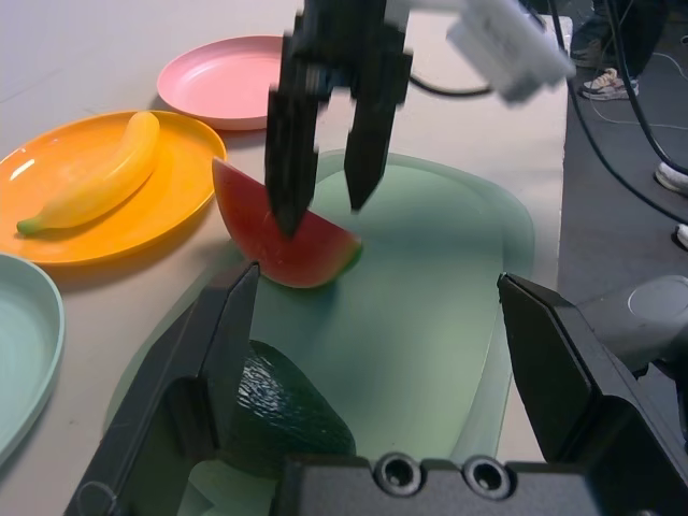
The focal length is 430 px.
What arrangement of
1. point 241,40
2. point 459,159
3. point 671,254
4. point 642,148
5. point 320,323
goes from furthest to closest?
point 642,148, point 671,254, point 241,40, point 459,159, point 320,323

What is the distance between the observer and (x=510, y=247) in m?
0.323

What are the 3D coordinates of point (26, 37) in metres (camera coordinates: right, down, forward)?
(-0.421, -0.295, 0.564)

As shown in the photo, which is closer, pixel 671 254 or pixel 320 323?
pixel 320 323

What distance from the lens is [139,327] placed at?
28.7 centimetres

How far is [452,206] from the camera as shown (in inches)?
13.97

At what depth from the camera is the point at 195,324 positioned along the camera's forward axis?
0.093m

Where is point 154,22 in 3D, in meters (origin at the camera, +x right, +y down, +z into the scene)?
(-0.261, -0.328, 0.585)

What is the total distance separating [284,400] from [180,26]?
579mm

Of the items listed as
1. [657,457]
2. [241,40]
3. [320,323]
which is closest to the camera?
[657,457]

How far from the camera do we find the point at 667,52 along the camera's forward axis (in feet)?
6.746

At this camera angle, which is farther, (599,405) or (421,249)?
(421,249)

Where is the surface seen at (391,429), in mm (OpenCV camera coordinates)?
(27, 94, 234)

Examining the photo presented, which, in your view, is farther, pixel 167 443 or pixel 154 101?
pixel 154 101

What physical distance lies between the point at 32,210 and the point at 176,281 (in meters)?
0.154

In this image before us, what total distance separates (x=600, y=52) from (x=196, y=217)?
2254 millimetres

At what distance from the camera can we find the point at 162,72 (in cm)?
46.5

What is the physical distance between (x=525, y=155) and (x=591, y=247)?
3.474 ft

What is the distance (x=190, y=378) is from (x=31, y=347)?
0.257 meters

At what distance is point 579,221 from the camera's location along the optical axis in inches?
53.61

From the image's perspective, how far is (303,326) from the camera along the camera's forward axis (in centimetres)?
28.1

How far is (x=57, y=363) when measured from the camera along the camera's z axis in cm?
24.5

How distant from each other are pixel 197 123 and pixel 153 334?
224mm
